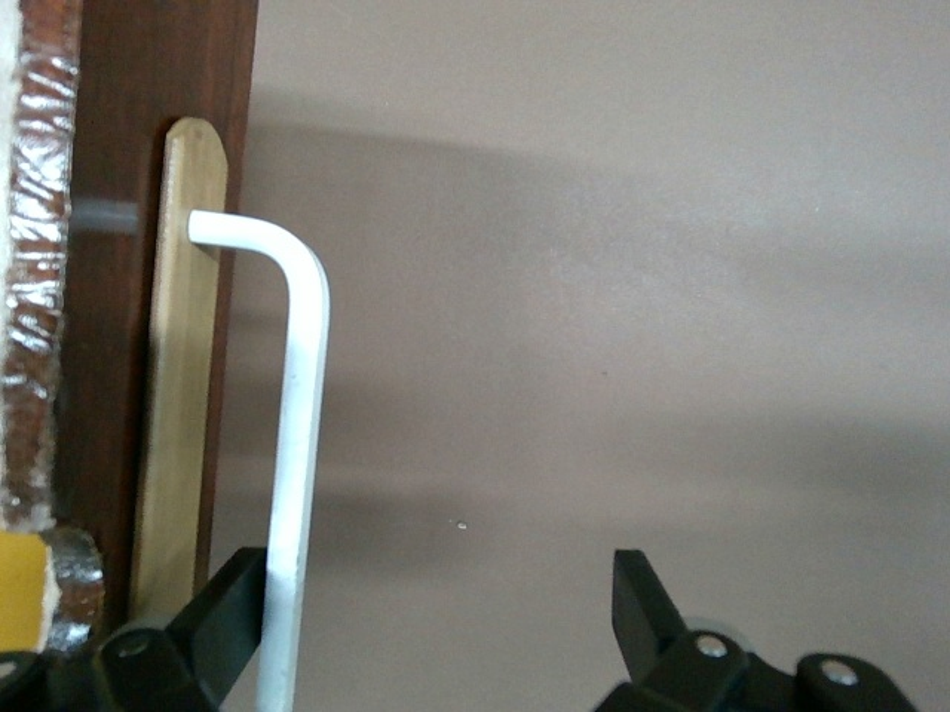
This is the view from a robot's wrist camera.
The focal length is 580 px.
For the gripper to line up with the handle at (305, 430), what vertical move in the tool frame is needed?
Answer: 4.9 centimeters up
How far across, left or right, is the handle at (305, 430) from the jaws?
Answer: 3.0 centimeters to the left
